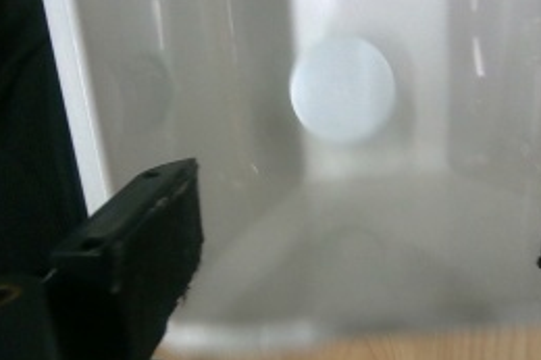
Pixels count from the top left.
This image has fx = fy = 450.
the white cap grip opening: 5.3 cm
